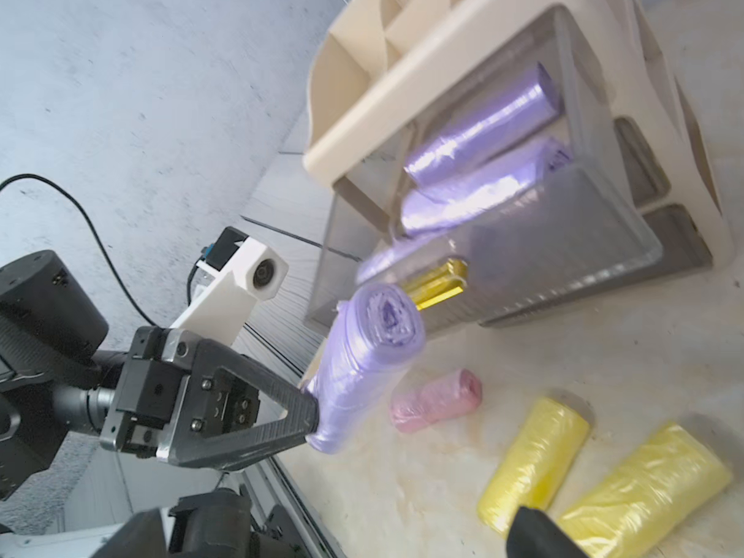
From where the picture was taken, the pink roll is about 39.4 cm away.
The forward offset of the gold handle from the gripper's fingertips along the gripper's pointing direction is 12.8 cm.
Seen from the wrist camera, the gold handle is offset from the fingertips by 4.7 cm to the right.
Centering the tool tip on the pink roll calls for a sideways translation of 9.1 cm to the right.
